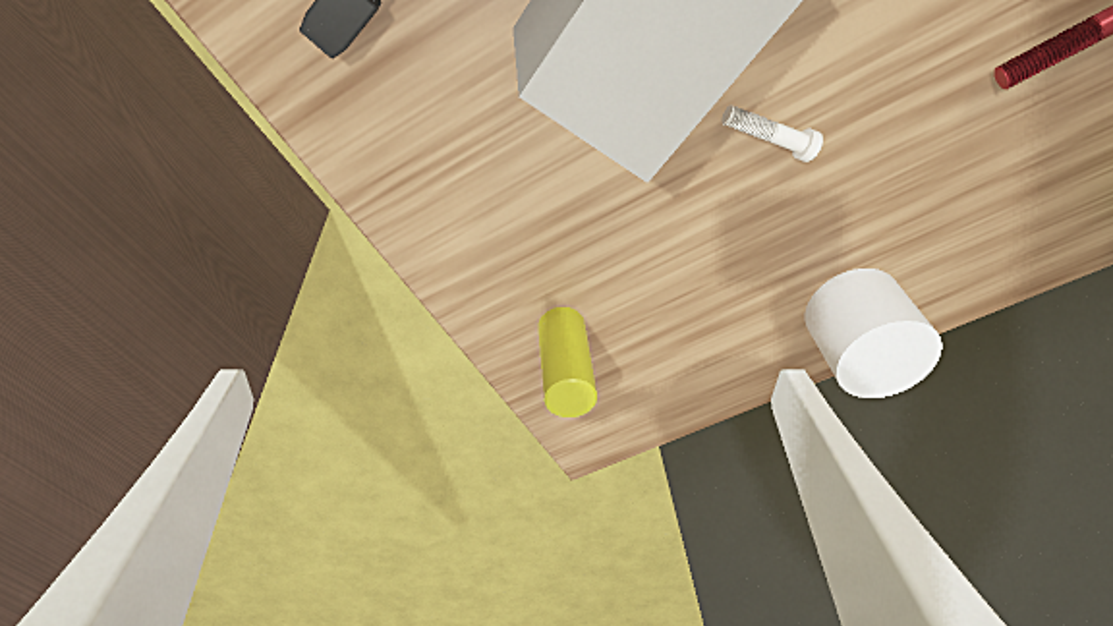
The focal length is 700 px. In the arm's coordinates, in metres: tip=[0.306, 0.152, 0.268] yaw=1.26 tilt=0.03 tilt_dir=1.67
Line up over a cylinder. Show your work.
Cylinder: at (567, 364)
Going straight down, the gripper lands at: (501, 60)
Offset right in the image ≈ 0.028 m
Offset up in the image ≈ -0.115 m
Image right, in the arm's axes = (cos(yaw), sin(yaw)) = (cos(1.26), sin(1.26)) = (0.306, 0.952)
Image up, in the arm's axes = (-sin(yaw), cos(yaw)) = (-0.952, 0.306)
Move = offset right * image right + offset up * image up = 0.028 * (0.306, 0.952) + (-0.115) * (-0.952, 0.306) = (0.118, -0.009) m
New position = tip + move = (0.306, 0.152) + (0.118, -0.009) = (0.424, 0.143) m
Distance to move = sqrt(0.118^2 + (-0.009)^2) = 0.118 m
Already lined up (within 0.02 m)? 0.118 >= 0.02, so no
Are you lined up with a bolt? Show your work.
Bolt: at (775, 132)
Going straight down, the gripper lands at: (501, 60)
Offset right in the image ≈ 0.109 m
Offset up in the image ≈ -0.024 m
Image right, in the arm's axes = (cos(yaw), sin(yaw)) = (cos(1.26), sin(1.26)) = (0.306, 0.952)
Image up, in the arm's axes = (-sin(yaw), cos(yaw)) = (-0.952, 0.306)
Move = offset right * image right + offset up * image up = 0.109 * (0.306, 0.952) + (-0.024) * (-0.952, 0.306) = (0.056, 0.096) m
New position = tip + move = (0.306, 0.152) + (0.056, 0.096) = (0.362, 0.248) m
Distance to move = sqrt(0.056^2 + 0.096^2) = 0.111 m
Lined up (within 0.02 m)? 0.111 >= 0.02, so no
